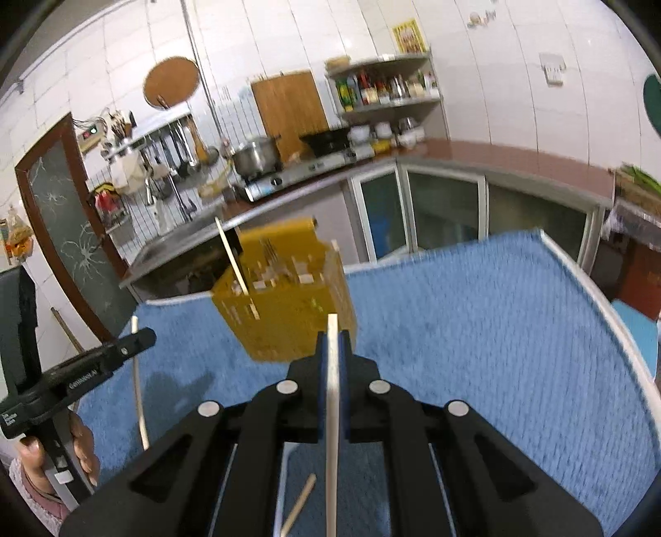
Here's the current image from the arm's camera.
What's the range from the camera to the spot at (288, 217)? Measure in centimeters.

about 118.0 cm

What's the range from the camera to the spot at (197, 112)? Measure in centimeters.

about 115.1 cm

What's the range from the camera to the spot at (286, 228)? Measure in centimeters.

about 30.3 cm

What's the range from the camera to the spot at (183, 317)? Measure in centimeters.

about 48.9 cm

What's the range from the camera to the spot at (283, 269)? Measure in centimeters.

about 33.3 cm

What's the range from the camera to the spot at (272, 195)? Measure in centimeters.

about 110.6 cm

